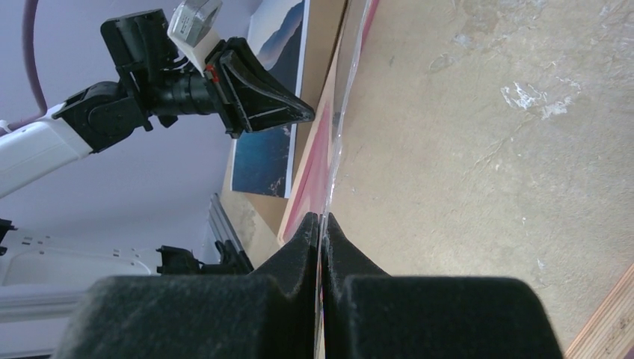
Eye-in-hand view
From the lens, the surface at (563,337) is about 18.0 cm away.
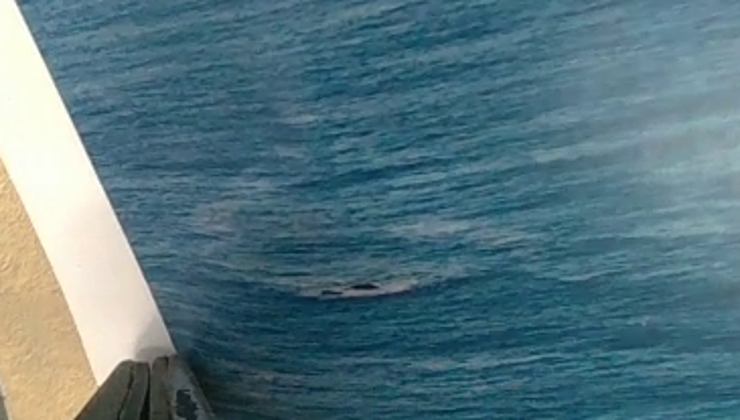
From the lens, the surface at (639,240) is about 11.7 cm away.
